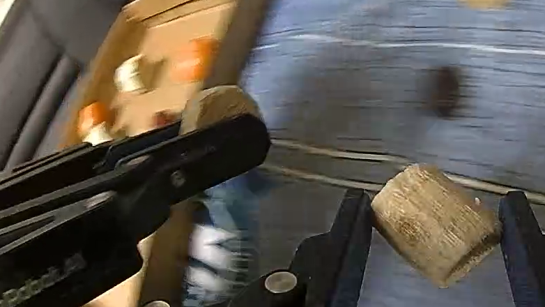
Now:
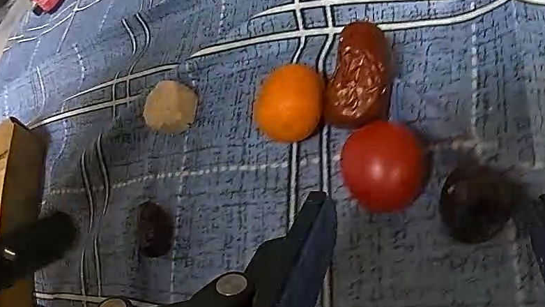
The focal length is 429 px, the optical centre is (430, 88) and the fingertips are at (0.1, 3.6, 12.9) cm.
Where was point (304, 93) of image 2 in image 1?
out of view
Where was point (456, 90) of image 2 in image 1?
out of view
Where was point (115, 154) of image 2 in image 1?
[398, 15]
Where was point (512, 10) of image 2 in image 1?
out of view
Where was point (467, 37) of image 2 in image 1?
out of view
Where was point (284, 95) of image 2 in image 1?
out of view
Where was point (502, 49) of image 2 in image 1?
out of view
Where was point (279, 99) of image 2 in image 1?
out of view
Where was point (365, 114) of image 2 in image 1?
out of view
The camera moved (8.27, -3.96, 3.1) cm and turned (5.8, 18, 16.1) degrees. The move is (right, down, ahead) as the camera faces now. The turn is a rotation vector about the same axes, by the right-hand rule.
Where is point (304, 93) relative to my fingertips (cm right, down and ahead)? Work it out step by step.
Match in image 1: out of view, so can't triangulate
Estimated depth ≈ 16.5 cm
Right of the camera ≈ -5.0 cm
Down from the camera ≈ 0.2 cm
From the fingertips = (right, down, depth) - fingertips = (-5.0, 0.2, 16.5) - (0.1, 3.6, 12.9) = (-5.1, -3.4, 3.6) cm
Between the fingers? no
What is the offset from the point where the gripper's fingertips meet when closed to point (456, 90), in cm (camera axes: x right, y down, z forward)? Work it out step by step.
Match in image 1: out of view, so can't triangulate
Estimated depth ≈ 17.7 cm
Right of the camera = (x - centre x) * depth / focal length = (456 - 430) * 17.7 / 429 = 1.1 cm
Down from the camera = (y - centre y) * depth / focal length = (90 - 88) * 17.7 / 429 = 0.1 cm
From the fingertips = (right, down, depth) - fingertips = (1.1, 0.1, 17.7) - (0.1, 3.6, 12.9) = (1.0, -3.5, 4.8) cm
Between the fingers? no
